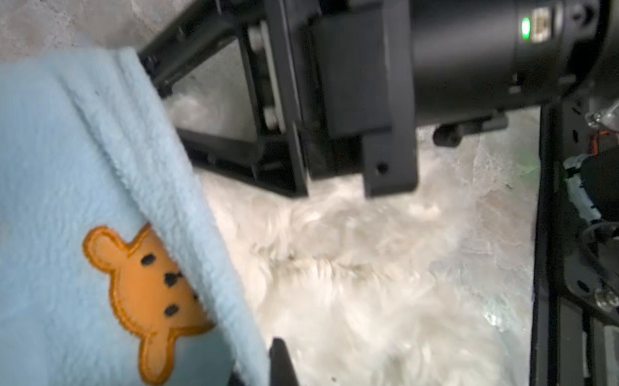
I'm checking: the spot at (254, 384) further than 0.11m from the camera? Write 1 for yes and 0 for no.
0
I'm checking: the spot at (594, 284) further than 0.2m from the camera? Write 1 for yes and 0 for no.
1
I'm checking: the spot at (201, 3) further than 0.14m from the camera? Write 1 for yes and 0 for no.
0
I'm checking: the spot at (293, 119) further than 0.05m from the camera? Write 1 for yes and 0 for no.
1
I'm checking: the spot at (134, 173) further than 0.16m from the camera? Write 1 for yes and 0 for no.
0
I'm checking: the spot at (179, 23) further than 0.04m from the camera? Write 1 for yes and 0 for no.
1
